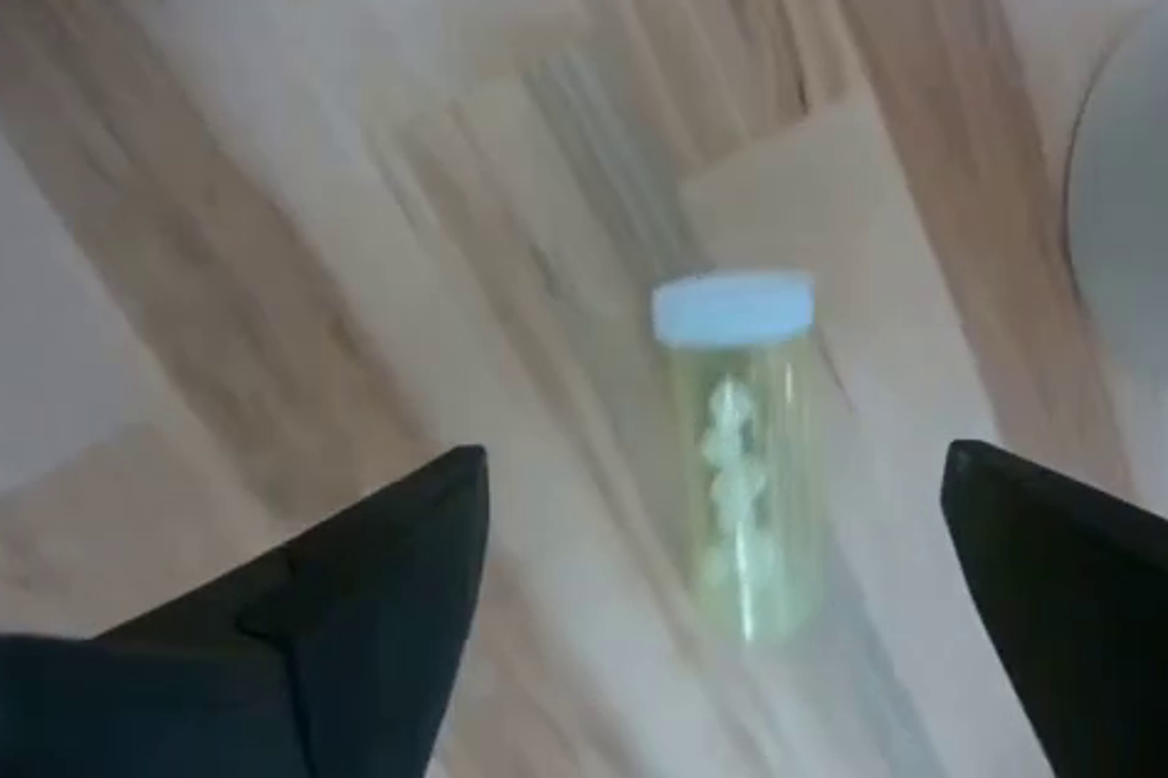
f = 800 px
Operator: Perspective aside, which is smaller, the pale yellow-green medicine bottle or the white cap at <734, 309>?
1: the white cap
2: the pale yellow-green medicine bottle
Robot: 1: the white cap
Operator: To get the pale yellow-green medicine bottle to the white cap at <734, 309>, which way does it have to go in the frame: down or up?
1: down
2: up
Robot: 2: up
